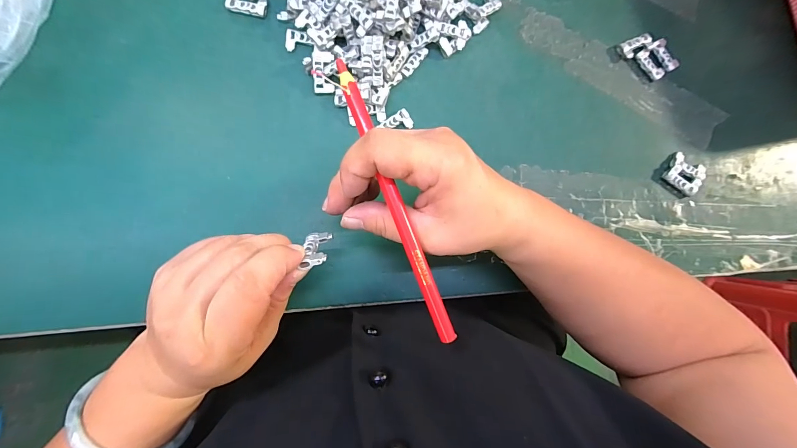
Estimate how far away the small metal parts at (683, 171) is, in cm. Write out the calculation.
Edge pixels: (668, 163), (702, 184)
Actual span across the view ≈ 3.6 cm
Apparent span = √((702 - 668)² + (184 - 163)²) = 40 px
Focal length ≈ 350 px
Depth = focal length · actual span / apparent span = 350 · 3.6 / 40 = 31.5 cm
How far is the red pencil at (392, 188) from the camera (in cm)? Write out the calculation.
Edge pixels: (338, 59), (450, 343)
Actual span across the view ≈ 16.9 cm
Apparent span = √((450 - 338)² + (343 - 59)²) = 305 px
Depth = focal length · actual span / apparent span = 350 · 16.9 / 305 = 19.4 cm
